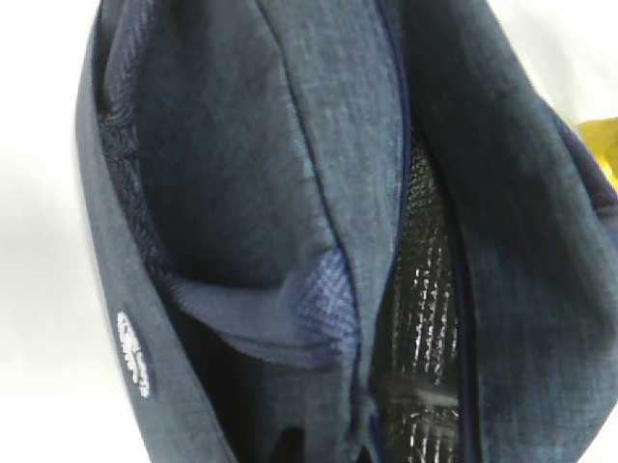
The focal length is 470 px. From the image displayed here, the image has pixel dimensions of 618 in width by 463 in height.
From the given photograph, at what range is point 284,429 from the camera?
11.3cm
